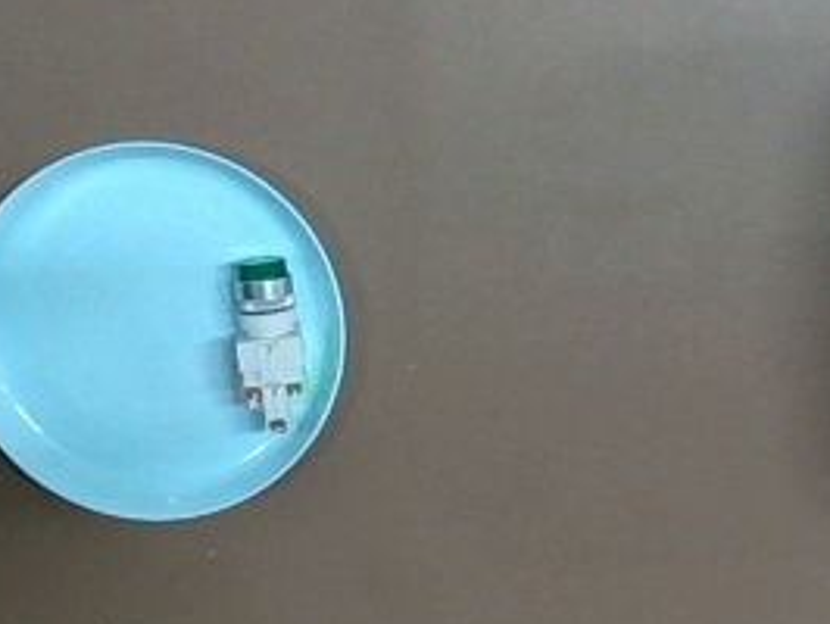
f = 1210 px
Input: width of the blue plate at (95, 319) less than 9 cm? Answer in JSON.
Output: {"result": false}
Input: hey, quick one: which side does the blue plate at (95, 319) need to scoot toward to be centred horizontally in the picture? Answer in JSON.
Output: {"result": "right"}
